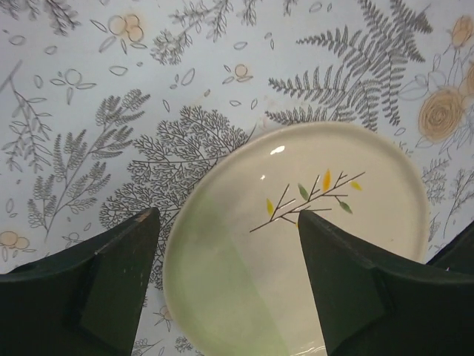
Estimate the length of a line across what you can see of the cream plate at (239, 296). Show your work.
Real size ≈ 20.4 cm
Edge pixels: (189, 339), (391, 143)
Size in the image = √((391 - 189)² + (339 - 143)²) = 281 px
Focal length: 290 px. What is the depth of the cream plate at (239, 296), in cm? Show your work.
Depth = focal length × real size / size in the image = 290 × 20.4 / 281 = 21.1 cm
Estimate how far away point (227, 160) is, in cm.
19.0
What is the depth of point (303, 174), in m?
0.199
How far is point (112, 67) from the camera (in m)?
0.160
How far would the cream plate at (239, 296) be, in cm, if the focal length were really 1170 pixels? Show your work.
Depth = focal length × real size / size in the image = 1170 × 20.4 / 281 = 84.9 cm
